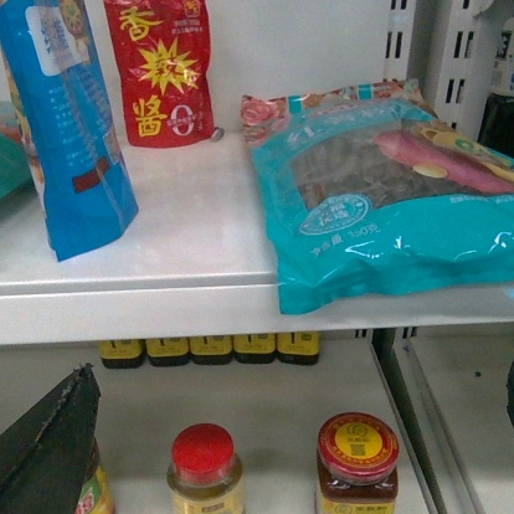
What forward distance along the approach axis separates the fingertips from the noodle packet at pixel 57,85?
Options: 105.8 centimeters | 36.1 centimeters | 21.1 centimeters | 61.8 centimeters

21.1 centimeters

Before grasping the noodle packet at pixel 57,85, what lateral and vertical alignment move is needed?
Options: 11.3 centimeters to the left, then 2.2 centimeters down | 11.3 centimeters to the right, then 2.2 centimeters up | 11.3 centimeters to the right, then 2.2 centimeters down | 11.3 centimeters to the left, then 2.2 centimeters up

11.3 centimeters to the left, then 2.2 centimeters up

left or right of the gripper, the teal noodle bag at pixel 385,202?
Options: left | right

right

Would the hand remain short of the teal noodle bag at pixel 385,202 following a 40 centimeters forward move along its axis?
Options: Yes | No

No

